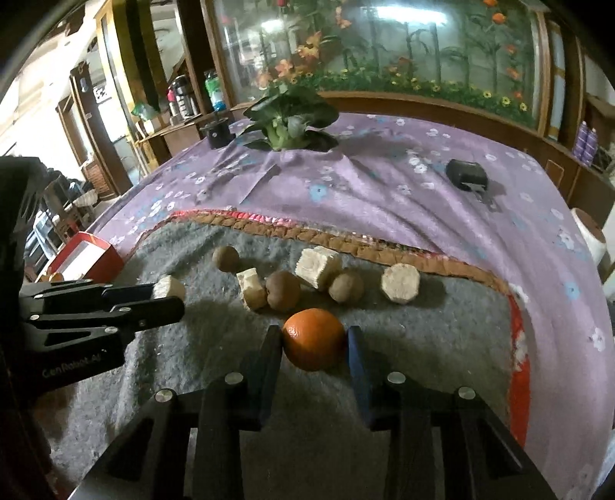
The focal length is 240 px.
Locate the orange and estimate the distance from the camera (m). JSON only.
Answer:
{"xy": [313, 339], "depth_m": 0.110}

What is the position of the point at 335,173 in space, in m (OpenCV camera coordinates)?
(0.033, -0.128, 0.283)

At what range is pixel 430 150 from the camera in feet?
1.04

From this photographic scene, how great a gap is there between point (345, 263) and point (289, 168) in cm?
19.9

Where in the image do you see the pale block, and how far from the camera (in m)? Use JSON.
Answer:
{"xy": [169, 287], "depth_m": 0.146}

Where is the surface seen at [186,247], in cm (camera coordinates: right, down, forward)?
(-12.3, -2.6, 21.3)

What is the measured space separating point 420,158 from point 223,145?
1.377 ft

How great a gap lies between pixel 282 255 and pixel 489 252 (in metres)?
0.18

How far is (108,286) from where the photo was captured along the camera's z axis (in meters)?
0.13

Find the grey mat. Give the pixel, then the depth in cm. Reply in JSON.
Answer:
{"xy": [423, 346], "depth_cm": 12.7}

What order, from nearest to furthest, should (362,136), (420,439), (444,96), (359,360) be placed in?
(420,439) < (359,360) < (362,136) < (444,96)

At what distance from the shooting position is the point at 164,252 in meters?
0.22

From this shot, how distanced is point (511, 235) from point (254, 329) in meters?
0.26

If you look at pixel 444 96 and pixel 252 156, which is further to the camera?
pixel 444 96

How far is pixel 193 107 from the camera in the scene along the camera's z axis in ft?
4.22

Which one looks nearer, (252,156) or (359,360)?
(359,360)

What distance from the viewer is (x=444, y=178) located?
0.827ft

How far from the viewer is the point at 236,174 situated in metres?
0.33

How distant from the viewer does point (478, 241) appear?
7.01 inches

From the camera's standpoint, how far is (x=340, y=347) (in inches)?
4.49
